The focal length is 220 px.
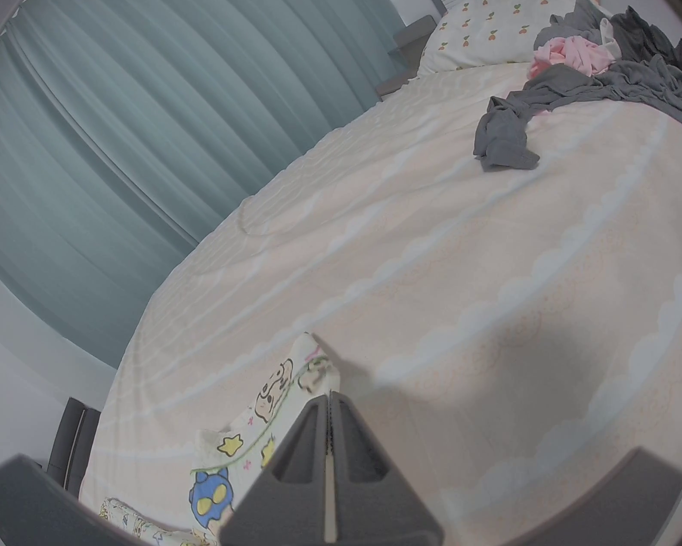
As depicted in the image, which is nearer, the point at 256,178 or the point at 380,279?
the point at 380,279

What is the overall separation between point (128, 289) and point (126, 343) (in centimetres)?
59.7

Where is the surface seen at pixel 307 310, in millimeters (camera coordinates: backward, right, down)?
(-200, -30, 34)

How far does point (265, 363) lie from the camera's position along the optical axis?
184mm

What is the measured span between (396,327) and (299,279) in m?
0.13

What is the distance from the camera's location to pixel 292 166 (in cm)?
77.1

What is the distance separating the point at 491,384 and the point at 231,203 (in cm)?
127.1

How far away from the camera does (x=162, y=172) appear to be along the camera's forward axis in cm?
87.8

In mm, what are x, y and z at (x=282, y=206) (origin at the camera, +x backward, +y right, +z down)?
(-460, -125, -145)

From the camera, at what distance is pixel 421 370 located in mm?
114

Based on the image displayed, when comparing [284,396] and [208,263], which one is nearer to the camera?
[284,396]

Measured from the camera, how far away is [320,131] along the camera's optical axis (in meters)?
1.05

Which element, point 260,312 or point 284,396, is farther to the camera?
point 260,312

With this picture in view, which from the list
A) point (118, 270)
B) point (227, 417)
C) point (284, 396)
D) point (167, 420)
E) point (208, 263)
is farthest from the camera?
point (118, 270)

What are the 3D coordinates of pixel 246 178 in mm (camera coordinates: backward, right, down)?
(-1050, -487, -497)

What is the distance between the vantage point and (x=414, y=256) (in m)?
0.17

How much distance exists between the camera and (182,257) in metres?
1.14

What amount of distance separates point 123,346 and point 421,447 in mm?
2245

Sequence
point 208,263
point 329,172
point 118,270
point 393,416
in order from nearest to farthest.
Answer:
point 393,416 < point 329,172 < point 208,263 < point 118,270

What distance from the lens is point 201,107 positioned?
0.80 metres

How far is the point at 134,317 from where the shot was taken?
121.8 centimetres

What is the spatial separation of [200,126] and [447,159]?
1.16 m

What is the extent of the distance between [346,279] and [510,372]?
0.14 meters
